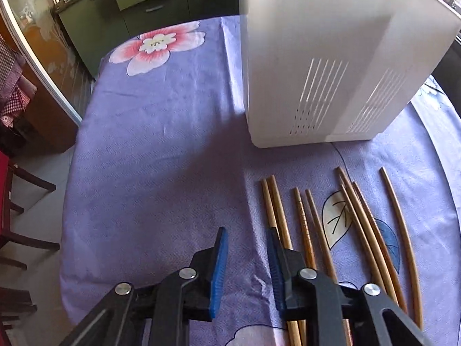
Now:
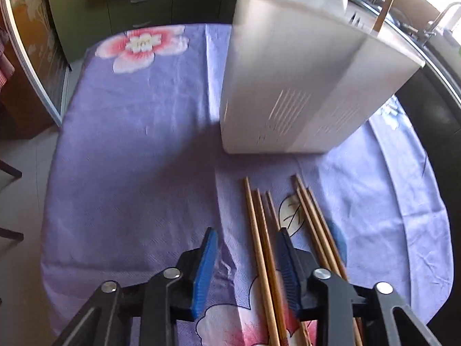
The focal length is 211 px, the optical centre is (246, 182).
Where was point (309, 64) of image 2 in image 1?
[339, 21]
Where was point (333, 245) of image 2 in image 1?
[384, 248]
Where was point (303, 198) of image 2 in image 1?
[349, 194]
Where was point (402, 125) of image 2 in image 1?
[444, 104]
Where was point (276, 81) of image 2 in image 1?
[302, 48]
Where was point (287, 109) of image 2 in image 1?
[321, 85]
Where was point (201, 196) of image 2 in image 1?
[229, 199]
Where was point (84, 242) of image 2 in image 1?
[100, 256]
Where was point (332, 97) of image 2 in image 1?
[373, 67]
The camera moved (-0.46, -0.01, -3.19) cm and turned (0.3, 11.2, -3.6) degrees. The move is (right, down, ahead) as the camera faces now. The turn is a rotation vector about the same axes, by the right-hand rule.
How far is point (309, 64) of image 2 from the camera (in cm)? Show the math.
In image 1: (339, 21)
Lens distortion: too large to triangulate
Depth by eye: about 10.8 cm
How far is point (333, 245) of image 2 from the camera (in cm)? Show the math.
In image 1: (384, 248)
Lens distortion: too large to triangulate
Depth by eye: about 19.5 cm
